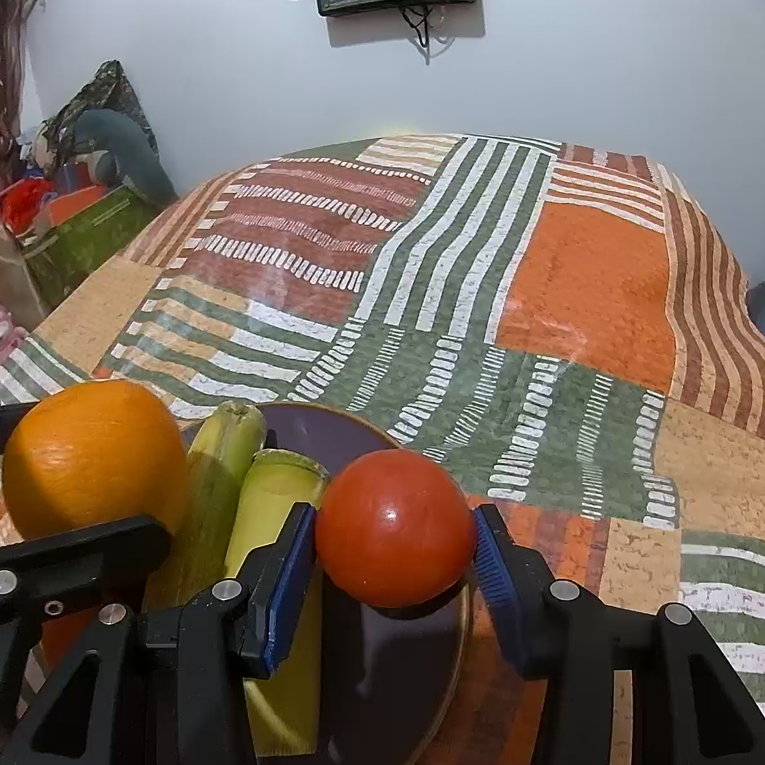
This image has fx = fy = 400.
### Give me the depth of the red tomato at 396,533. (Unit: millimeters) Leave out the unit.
99

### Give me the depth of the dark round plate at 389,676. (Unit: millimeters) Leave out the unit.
103

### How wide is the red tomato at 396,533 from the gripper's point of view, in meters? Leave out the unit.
0.045

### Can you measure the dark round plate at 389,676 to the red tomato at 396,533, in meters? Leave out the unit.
0.050

